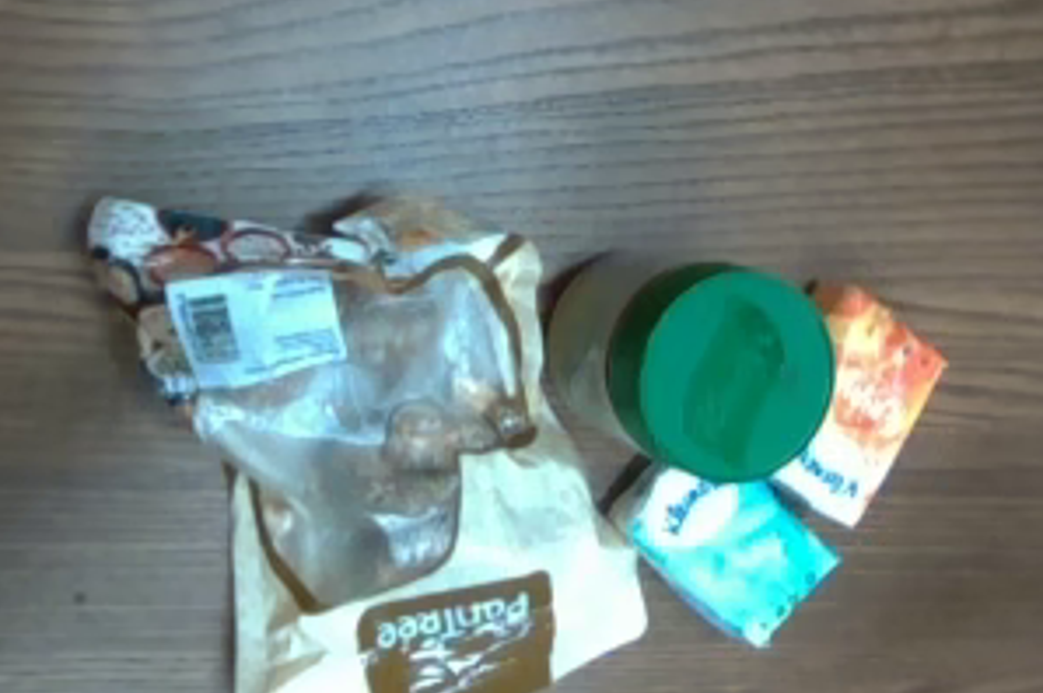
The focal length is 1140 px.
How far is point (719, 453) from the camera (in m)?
0.342
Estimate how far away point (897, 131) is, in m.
0.443
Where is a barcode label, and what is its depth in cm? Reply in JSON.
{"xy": [253, 316], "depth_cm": 34.6}
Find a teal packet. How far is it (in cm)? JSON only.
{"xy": [743, 561], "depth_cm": 40.9}
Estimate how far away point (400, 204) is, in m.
0.368
